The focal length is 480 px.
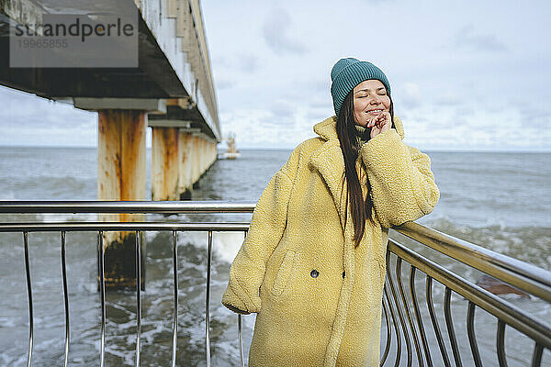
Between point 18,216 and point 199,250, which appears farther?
point 18,216

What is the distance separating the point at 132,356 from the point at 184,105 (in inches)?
202

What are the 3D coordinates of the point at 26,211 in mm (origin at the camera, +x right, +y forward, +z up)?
(-1200, 2330, -135)

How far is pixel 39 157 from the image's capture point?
218ft

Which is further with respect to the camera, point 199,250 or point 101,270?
point 199,250

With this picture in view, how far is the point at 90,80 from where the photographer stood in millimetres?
6375

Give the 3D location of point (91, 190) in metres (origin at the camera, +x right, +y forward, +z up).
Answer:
(-9.60, 25.23, -0.36)

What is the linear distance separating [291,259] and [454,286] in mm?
556

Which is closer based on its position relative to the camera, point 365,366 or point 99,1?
point 365,366

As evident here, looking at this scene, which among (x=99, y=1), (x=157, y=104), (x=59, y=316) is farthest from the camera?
(x=157, y=104)

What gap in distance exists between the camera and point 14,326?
5.32 meters

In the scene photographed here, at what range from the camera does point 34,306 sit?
6070mm

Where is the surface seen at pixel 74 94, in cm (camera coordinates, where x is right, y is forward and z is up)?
(-271, 654, 121)

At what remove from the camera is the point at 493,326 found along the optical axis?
20.7ft

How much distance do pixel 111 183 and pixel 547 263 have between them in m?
10.4

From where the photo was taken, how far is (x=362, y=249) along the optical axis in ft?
5.58

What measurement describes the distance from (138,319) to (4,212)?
0.84 meters

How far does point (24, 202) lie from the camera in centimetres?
231

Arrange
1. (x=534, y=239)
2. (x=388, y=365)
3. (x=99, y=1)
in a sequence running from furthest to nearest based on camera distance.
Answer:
(x=534, y=239)
(x=388, y=365)
(x=99, y=1)

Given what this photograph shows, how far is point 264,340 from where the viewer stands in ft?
6.13

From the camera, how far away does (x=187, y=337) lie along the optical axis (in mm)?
5289

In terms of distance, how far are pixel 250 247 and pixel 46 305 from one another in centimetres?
534

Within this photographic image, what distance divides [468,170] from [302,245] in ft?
171
